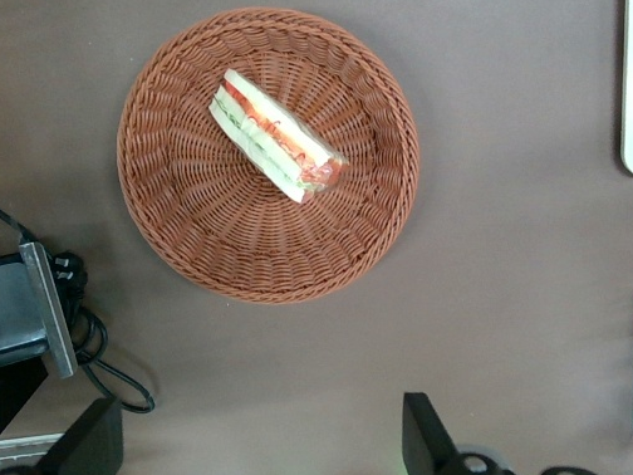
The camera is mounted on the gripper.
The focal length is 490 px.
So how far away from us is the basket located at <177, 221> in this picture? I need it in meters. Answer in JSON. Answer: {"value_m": 0.506}
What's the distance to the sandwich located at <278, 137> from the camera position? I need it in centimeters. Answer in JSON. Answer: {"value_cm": 45.0}
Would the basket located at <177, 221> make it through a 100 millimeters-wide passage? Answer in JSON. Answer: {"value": false}
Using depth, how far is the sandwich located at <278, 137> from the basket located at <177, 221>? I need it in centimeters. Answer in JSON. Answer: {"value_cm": 14.7}
